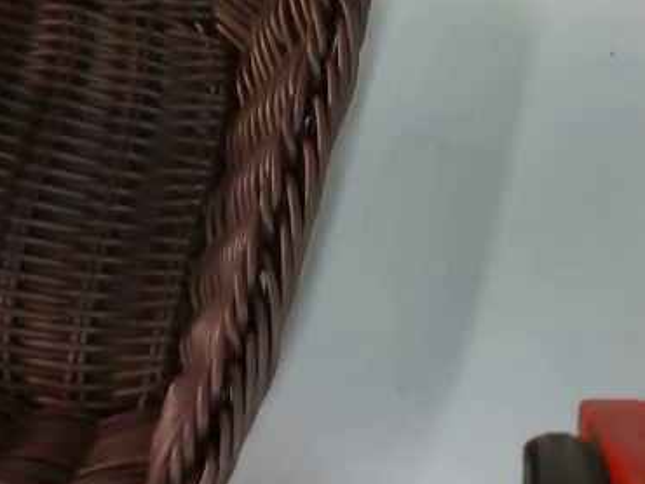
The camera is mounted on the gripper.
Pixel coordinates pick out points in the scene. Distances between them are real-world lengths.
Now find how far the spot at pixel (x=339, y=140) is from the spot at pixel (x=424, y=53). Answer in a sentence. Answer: The spot at pixel (x=424, y=53) and the spot at pixel (x=339, y=140) are 42 millimeters apart.
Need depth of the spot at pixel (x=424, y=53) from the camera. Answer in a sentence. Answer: The spot at pixel (x=424, y=53) appears at a camera distance of 354 millimeters.
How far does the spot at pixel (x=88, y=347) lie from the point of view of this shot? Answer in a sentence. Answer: The estimated depth of the spot at pixel (x=88, y=347) from the camera is 326 millimeters.
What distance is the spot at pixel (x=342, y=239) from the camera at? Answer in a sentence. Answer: As far as I can tell, the spot at pixel (x=342, y=239) is 342 millimeters from the camera.
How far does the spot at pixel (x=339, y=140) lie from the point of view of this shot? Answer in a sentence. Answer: As far as I can tell, the spot at pixel (x=339, y=140) is 350 millimeters from the camera.
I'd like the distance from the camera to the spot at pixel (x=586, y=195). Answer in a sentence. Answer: The image puts the spot at pixel (x=586, y=195) at a depth of 336 millimeters.
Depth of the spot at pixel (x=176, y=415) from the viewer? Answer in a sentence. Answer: Along the camera's viewing axis, the spot at pixel (x=176, y=415) is 277 millimeters out.
